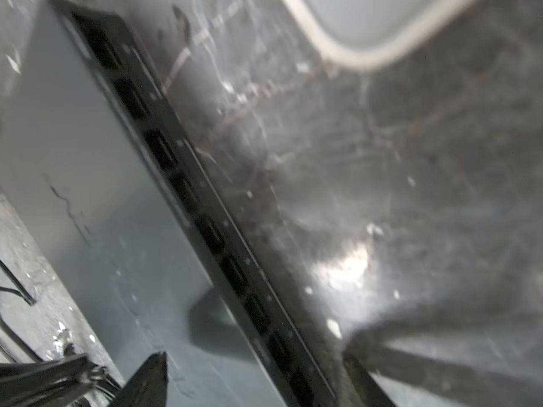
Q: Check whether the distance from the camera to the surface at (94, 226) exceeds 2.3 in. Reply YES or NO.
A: YES
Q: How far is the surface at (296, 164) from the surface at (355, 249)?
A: approx. 1.1 in
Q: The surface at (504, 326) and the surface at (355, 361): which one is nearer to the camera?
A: the surface at (504, 326)
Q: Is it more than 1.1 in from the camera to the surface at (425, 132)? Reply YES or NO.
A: YES
